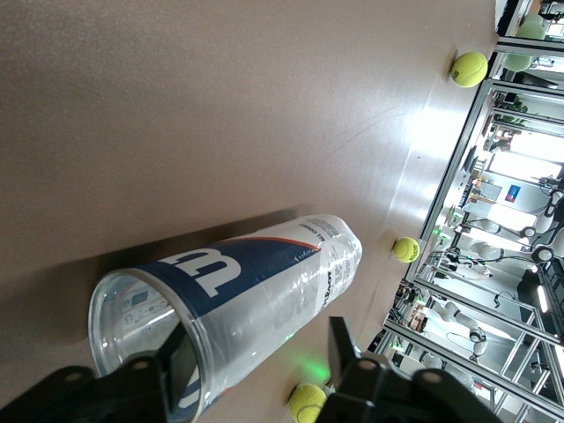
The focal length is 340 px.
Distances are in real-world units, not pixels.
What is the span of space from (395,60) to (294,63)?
0.23 m

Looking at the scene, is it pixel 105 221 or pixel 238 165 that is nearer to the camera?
pixel 105 221

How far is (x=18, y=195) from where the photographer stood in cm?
11.9

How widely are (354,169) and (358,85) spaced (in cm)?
11.2

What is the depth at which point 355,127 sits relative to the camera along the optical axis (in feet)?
1.23

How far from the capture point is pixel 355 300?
2.465 ft

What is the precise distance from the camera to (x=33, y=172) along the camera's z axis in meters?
0.12

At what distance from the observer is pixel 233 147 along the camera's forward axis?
8.24 inches

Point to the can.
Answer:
[263,281]

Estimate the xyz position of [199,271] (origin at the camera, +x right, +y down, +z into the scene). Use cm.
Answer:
(-4.0, 2.7, 16.0)

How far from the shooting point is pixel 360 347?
1153mm

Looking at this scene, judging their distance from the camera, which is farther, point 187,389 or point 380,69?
point 380,69

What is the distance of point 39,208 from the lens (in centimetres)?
12.7

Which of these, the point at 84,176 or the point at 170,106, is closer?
the point at 84,176

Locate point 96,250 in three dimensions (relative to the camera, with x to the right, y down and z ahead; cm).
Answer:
(-8.5, 1.6, 15.4)

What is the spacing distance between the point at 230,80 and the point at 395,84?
1.051ft

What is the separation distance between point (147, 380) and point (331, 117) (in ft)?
0.87

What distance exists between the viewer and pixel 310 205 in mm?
346
